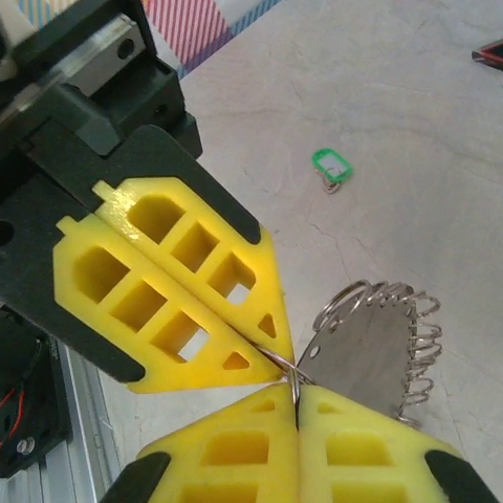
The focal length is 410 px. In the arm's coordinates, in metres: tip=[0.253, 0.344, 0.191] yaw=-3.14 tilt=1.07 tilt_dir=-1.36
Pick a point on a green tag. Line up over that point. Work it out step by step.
Green tag: pixel (331, 165)
Going straight down, the gripper lands at: (408, 472)
Error right in the picture: about -0.030 m
Error up in the picture: about 0.243 m
Picture right, in the arm's axes = (cos(yaw), sin(yaw)) = (cos(-3.14), sin(-3.14)) = (-1.000, -0.002)
Picture up, in the arm's axes = (-sin(yaw), cos(yaw)) = (0.002, -1.000)
Move = error right * picture right + error up * picture up = -0.030 * (-1.000, -0.002) + 0.243 * (0.002, -1.000) = (0.030, -0.243) m
New position = tip + move = (0.253, 0.344) + (0.030, -0.243) = (0.283, 0.101) m
Length of the move = sqrt(0.030^2 + (-0.243)^2) = 0.245 m
Lined up to begin with (within 0.02 m)? 0.245 >= 0.02, so no
